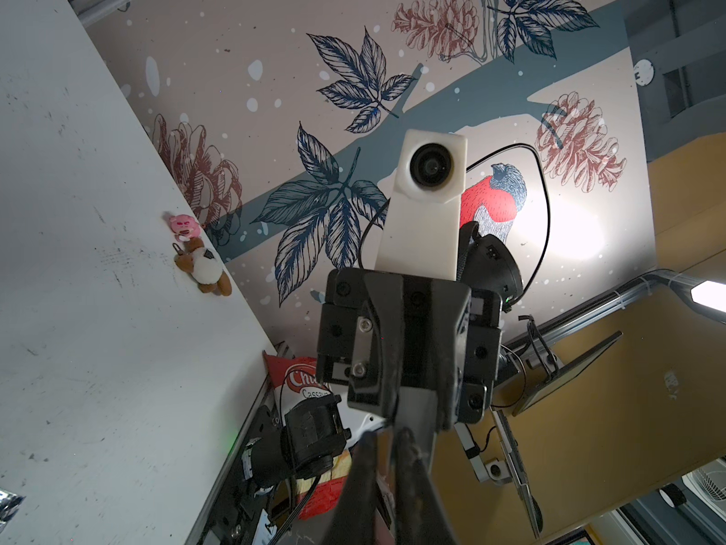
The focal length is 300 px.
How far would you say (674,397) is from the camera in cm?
87.3

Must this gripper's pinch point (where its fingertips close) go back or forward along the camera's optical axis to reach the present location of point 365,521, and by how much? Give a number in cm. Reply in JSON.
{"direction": "back", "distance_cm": 3.2}

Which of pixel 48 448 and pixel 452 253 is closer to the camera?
pixel 452 253

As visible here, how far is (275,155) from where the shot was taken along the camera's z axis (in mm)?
653

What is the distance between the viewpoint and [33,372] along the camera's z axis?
28.3cm

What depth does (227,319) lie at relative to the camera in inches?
22.91

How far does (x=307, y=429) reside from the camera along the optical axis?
42.4 centimetres

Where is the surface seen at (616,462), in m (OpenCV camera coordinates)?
(0.807, 0.562, 0.924)

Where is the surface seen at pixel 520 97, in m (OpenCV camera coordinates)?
(0.328, -0.339, 0.605)

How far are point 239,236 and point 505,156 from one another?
1.989ft

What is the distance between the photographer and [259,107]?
0.633 metres

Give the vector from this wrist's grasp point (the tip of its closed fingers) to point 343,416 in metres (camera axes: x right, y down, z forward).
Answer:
(-0.033, 0.143, 0.351)

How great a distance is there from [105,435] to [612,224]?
950 millimetres

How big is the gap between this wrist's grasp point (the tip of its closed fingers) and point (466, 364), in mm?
90

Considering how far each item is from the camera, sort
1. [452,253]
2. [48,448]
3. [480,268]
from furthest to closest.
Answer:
[48,448]
[480,268]
[452,253]

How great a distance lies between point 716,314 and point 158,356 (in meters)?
0.969

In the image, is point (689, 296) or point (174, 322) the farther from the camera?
point (689, 296)

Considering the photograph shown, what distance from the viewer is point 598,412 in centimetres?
89.4

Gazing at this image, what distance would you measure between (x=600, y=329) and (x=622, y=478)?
542 mm

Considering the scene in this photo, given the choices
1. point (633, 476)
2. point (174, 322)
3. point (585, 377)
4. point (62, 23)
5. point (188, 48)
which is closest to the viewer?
point (174, 322)

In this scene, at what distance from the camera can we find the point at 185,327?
1.547ft

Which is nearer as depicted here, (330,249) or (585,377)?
(330,249)

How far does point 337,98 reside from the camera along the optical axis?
620mm

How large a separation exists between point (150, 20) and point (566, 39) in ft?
2.670

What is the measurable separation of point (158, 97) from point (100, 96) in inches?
5.30

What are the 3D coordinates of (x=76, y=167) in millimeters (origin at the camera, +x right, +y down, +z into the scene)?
(-364, -126, 418)

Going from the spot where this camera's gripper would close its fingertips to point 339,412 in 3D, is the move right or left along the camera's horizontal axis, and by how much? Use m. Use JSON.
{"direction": "left", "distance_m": 0.038}
